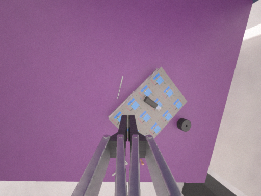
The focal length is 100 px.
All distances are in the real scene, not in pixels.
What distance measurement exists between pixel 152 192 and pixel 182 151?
61.18 inches

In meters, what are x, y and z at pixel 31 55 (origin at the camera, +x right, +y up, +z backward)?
(-0.226, 0.096, -0.237)

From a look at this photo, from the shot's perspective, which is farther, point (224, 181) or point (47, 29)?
point (224, 181)

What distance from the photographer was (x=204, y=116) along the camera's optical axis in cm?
39.3

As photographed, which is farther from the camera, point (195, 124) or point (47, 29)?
point (195, 124)

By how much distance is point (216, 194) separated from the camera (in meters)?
1.20

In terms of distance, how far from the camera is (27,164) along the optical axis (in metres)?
0.25

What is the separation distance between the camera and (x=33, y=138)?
251mm

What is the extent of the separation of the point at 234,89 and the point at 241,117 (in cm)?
15.1

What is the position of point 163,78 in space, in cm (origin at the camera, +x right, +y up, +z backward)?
(9.8, 5.8, -30.4)

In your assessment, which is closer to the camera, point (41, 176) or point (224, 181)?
point (41, 176)

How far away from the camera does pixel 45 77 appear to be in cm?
24.7

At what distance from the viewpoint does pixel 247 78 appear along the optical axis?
20.17 inches

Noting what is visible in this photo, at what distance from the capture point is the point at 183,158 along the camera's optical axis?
38.2 centimetres

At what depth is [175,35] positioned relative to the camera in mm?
332

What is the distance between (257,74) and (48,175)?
88.8cm

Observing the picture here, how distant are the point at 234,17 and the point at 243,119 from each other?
444 mm

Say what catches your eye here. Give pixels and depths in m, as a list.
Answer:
- book (145, 112): 0.297 m
- plug (152, 103): 0.284 m
- gear (183, 124): 0.340 m
